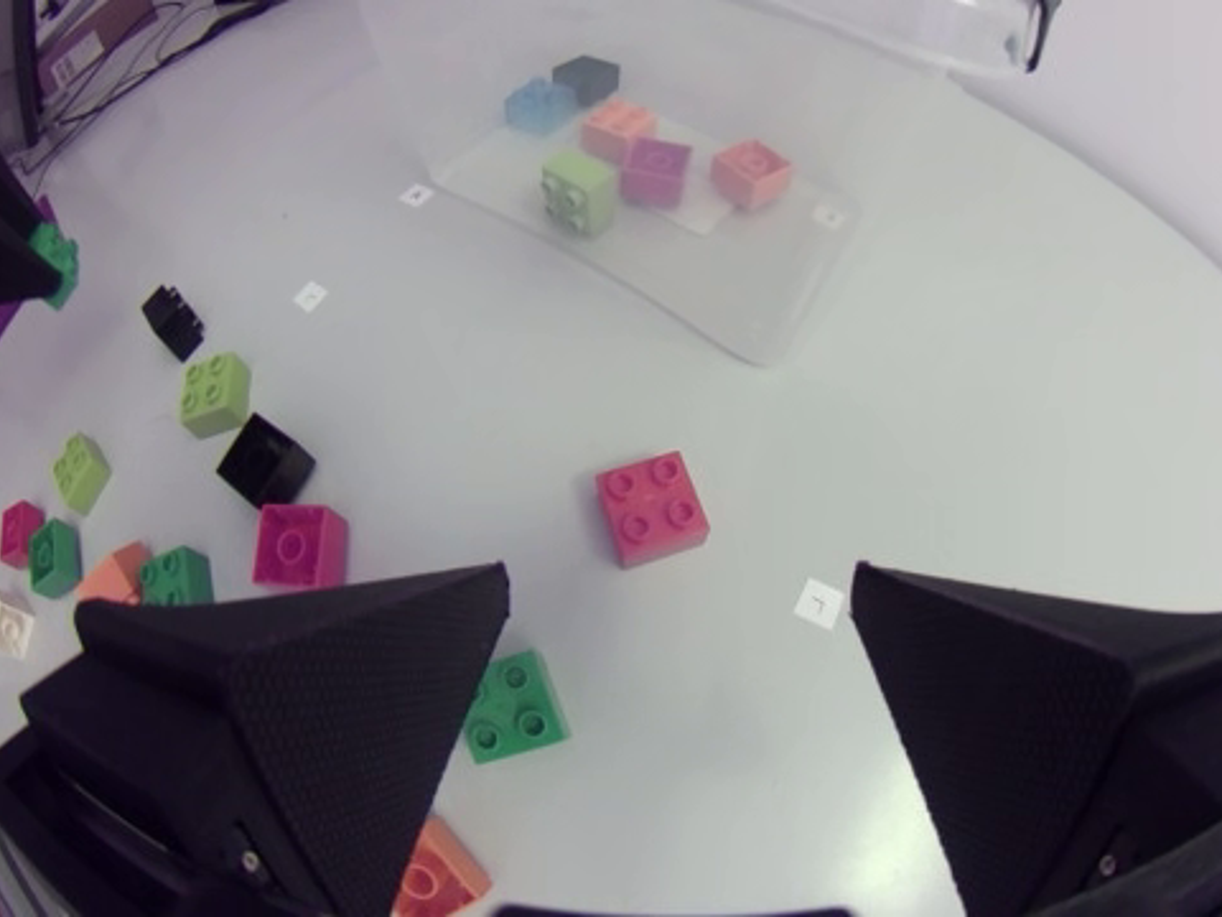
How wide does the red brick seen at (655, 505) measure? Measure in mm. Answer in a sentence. The red brick seen at (655, 505) is roughly 33 millimeters across.
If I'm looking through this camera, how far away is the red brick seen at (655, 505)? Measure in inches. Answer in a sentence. The z-distance from the camera to the red brick seen at (655, 505) is 7.7 inches.
